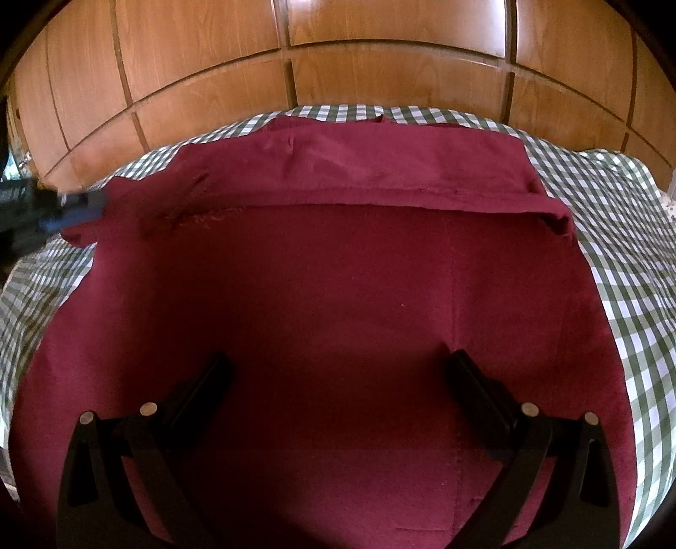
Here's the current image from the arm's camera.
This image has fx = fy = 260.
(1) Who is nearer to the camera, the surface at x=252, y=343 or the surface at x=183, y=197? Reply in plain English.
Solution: Going with the surface at x=252, y=343.
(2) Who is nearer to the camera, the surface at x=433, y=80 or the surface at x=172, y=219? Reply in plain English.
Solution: Going with the surface at x=172, y=219.
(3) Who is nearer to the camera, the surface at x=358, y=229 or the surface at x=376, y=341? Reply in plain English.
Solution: Going with the surface at x=376, y=341.
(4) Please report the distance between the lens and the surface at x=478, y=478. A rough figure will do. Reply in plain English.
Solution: It's about 7cm away.
